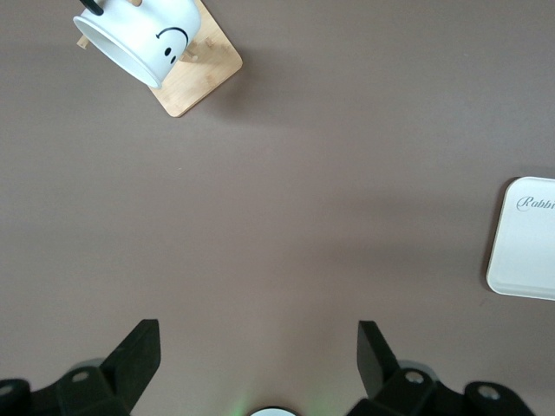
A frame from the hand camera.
Operator: How far does the hand need to go straight ahead to be even with the cup at (x=143, y=39)?
Robot: 17 cm.
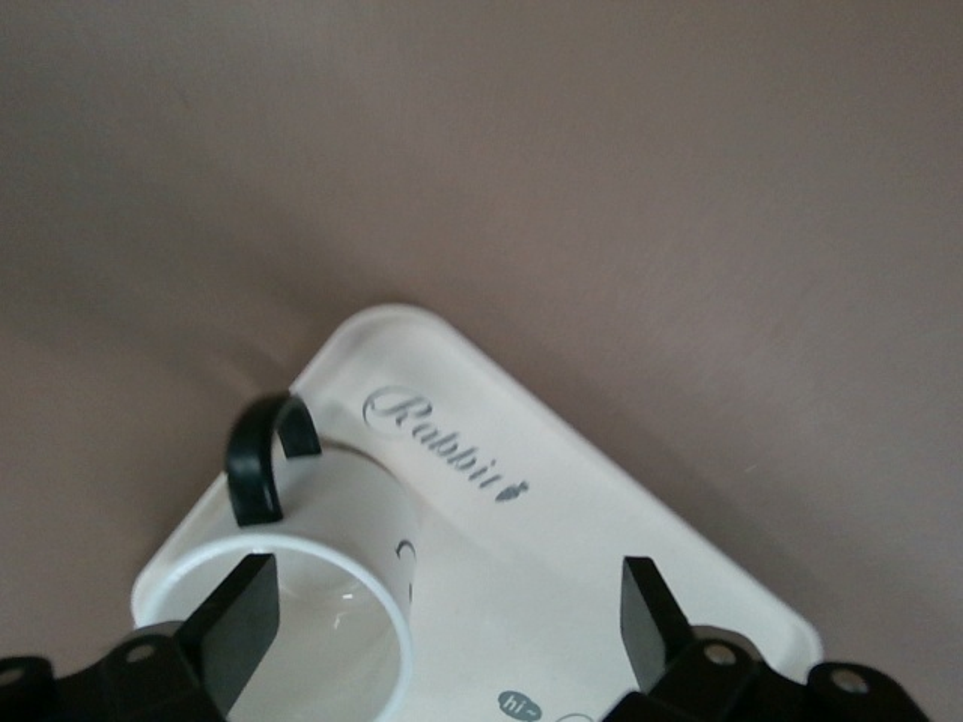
Operator: How far does the hand need to go straight ahead to be even with the tray at (x=574, y=527)?
Robot: 12 cm.
